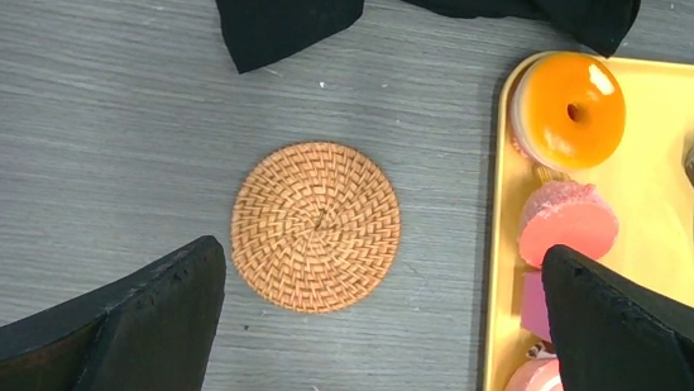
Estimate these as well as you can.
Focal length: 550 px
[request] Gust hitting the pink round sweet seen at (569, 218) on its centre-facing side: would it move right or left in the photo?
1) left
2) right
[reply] 2
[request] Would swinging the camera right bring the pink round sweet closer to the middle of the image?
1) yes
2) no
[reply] 1
